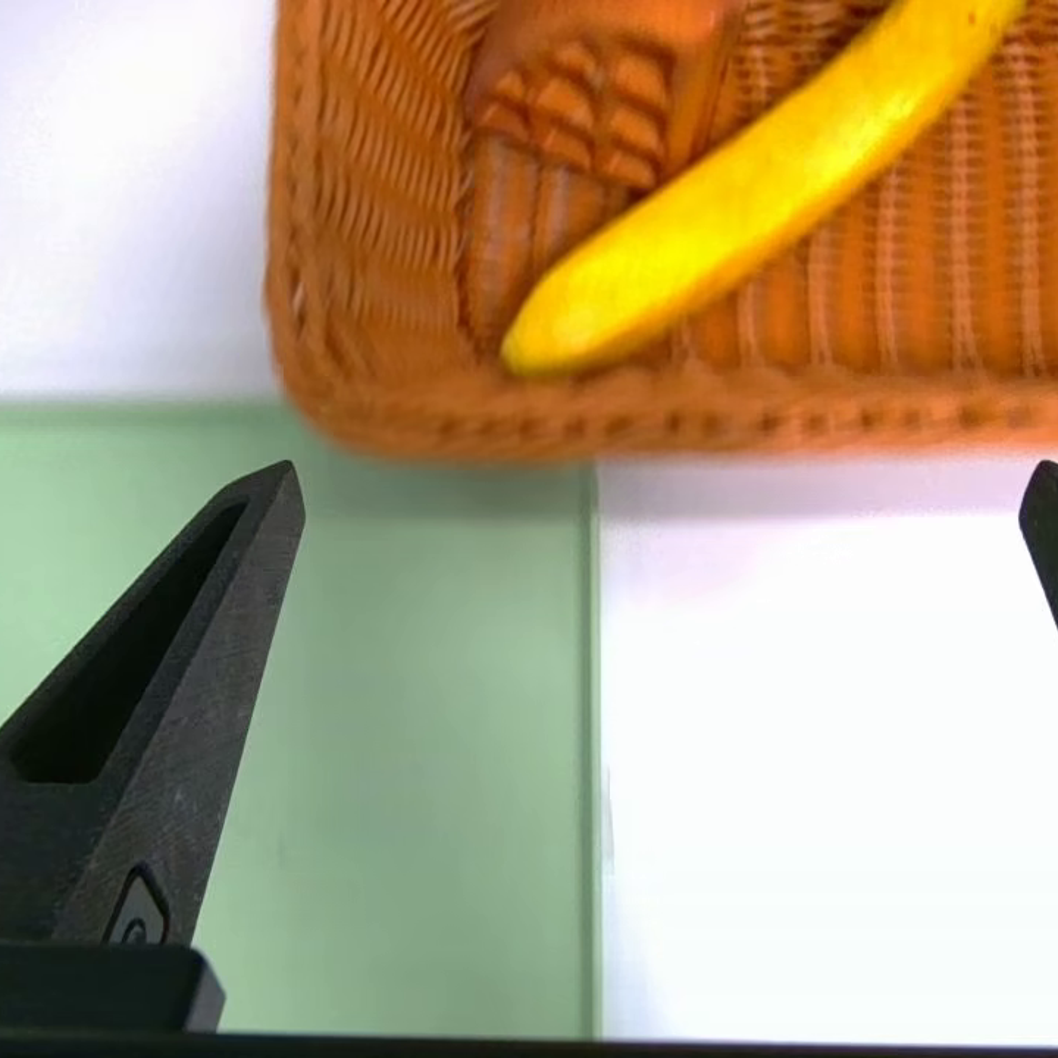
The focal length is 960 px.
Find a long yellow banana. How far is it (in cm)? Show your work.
Location: (689, 244)
Edges: (733, 140), (805, 233)
Size in the image = sqrt((805 - 733)**2 + (233 - 140)**2) = 118 px
Physical size ~ 3.8 cm
Distance from the camera = focal length * physical size / size in the image = 960 * 3.8 / 118 = 30.9 cm
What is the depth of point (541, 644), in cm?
32.5
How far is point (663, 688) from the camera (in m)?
0.323
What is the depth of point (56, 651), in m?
0.334
